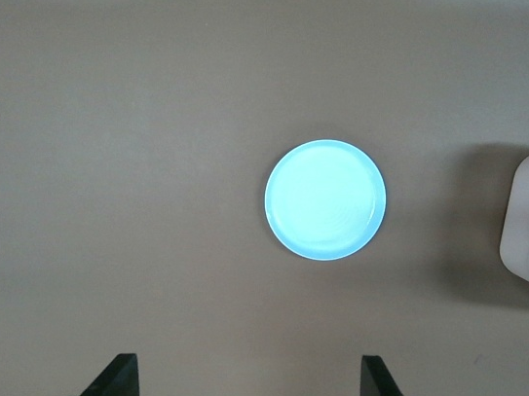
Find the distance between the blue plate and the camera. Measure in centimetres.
Looks like 59.2 centimeters.

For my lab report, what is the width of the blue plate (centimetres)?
18.5 centimeters

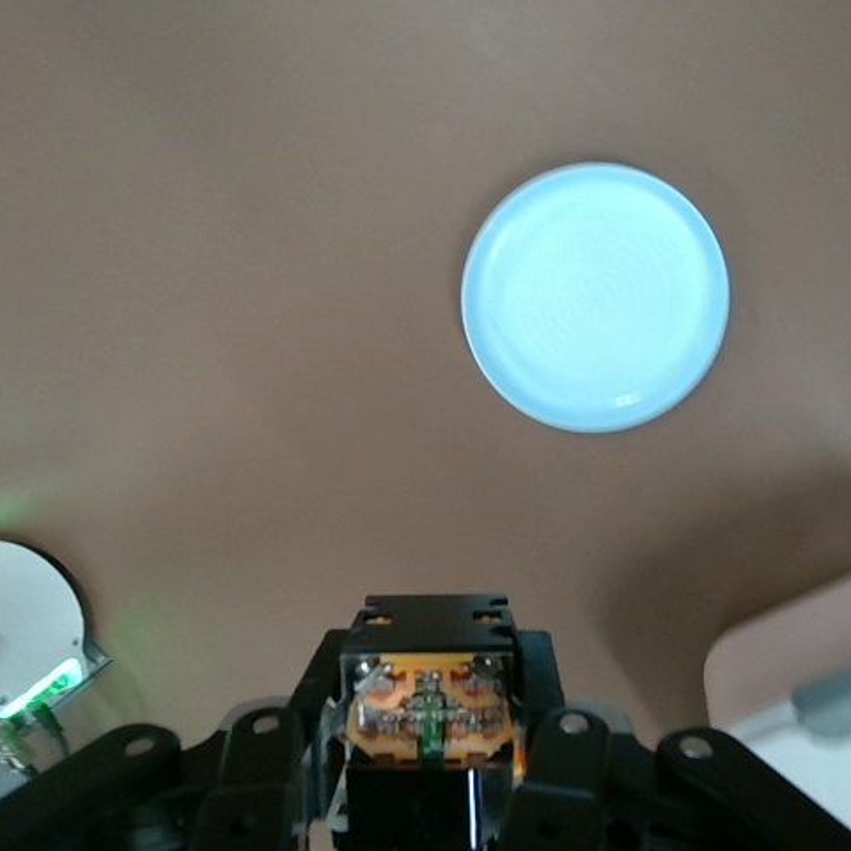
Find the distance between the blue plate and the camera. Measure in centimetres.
Looks like 49.4 centimeters.

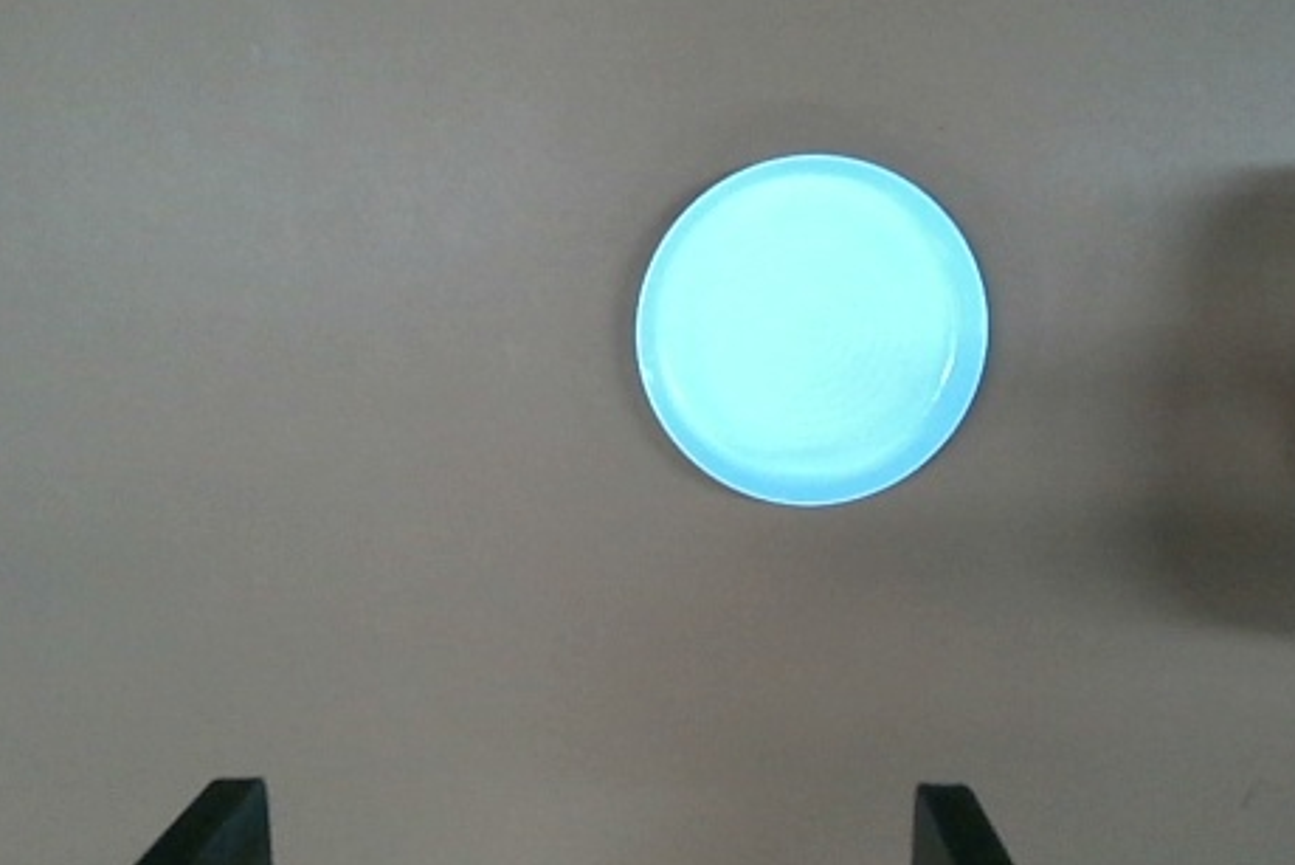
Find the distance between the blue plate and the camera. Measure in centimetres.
Looks like 59.0 centimeters.

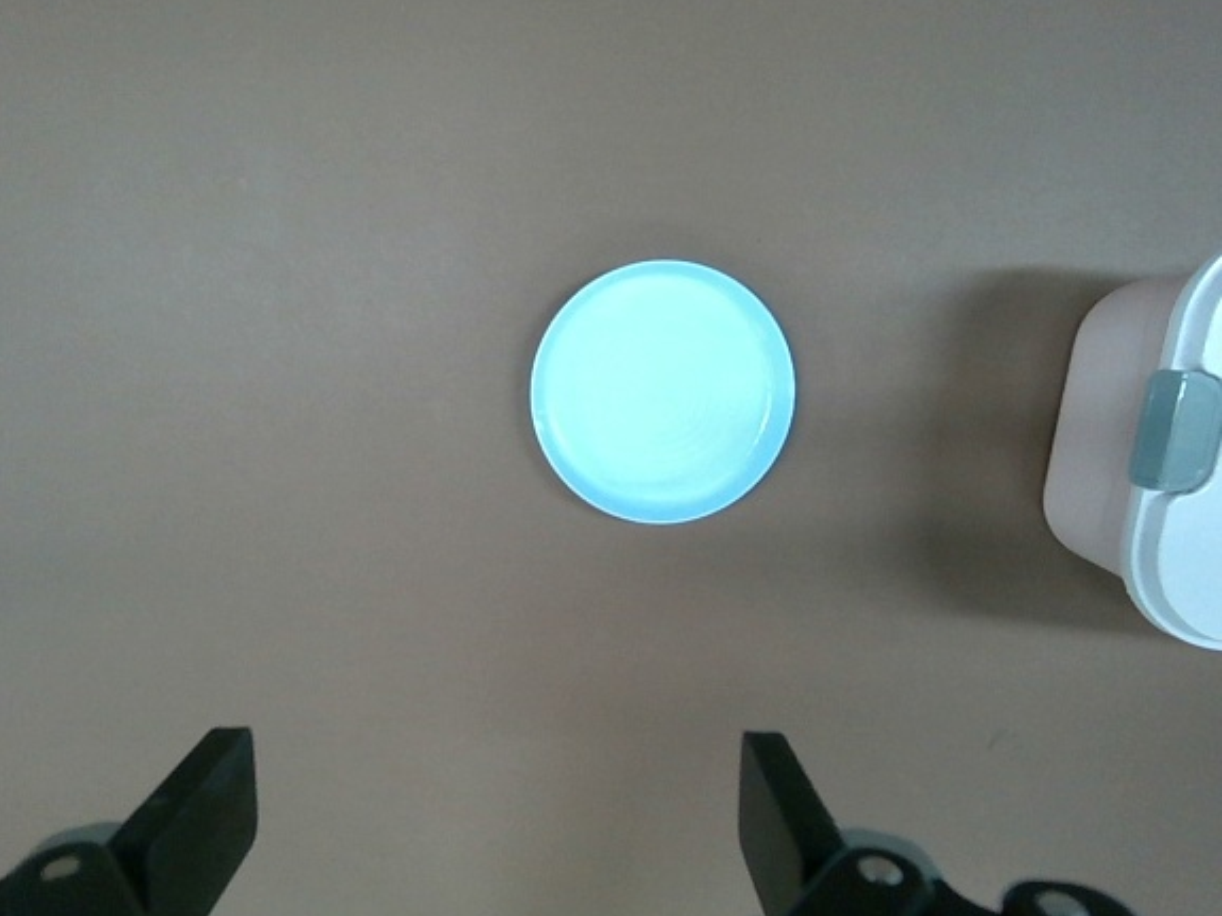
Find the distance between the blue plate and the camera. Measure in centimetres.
Looks like 59.2 centimeters.

